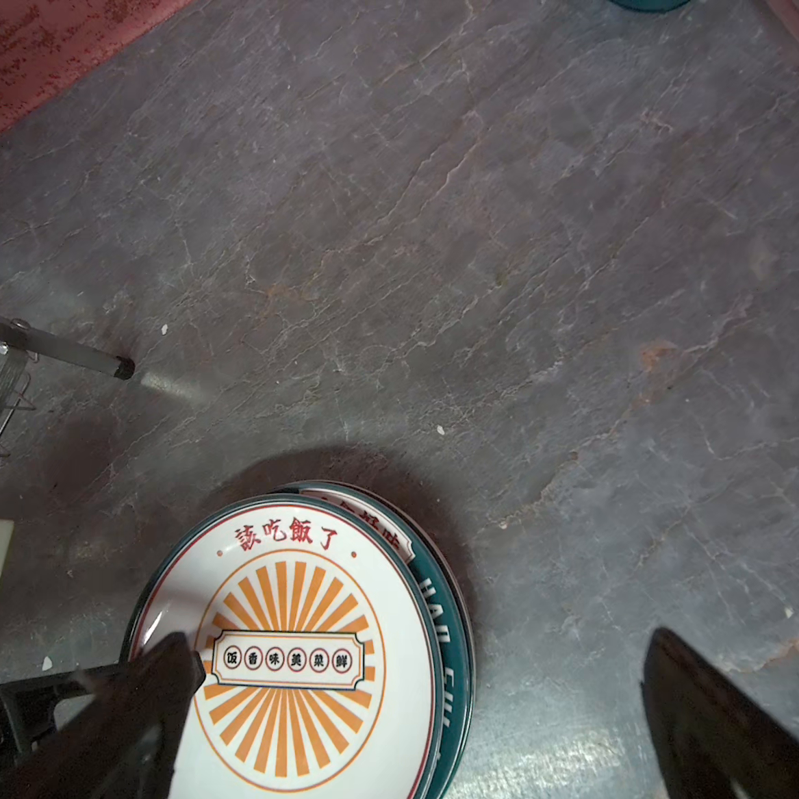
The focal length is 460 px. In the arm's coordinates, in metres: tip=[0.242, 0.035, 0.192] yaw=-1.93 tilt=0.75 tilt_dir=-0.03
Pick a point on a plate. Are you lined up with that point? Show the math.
Plate: at (312, 731)
Going straight down, the gripper lands at: (500, 569)
Gap right in the picture: about -0.093 m
Gap up in the picture: about -0.071 m
Picture right, in the arm's axes = (cos(yaw), sin(yaw)) = (cos(-1.93), sin(-1.93)) = (-0.352, -0.936)
Picture up, in the arm's axes = (-sin(yaw), cos(yaw)) = (0.936, -0.352)
Move = gap right * picture right + gap up * picture up = -0.093 * (-0.352, -0.936) + (-0.071) * (0.936, -0.352) = (-0.034, 0.112) m
Target = tip + move = (0.242, 0.035) + (-0.034, 0.112) = (0.208, 0.147) m
Distance to move = sqrt((-0.034)^2 + 0.112^2) = 0.117 m
Lined up (within 0.02 m)? 0.117 >= 0.02, so no
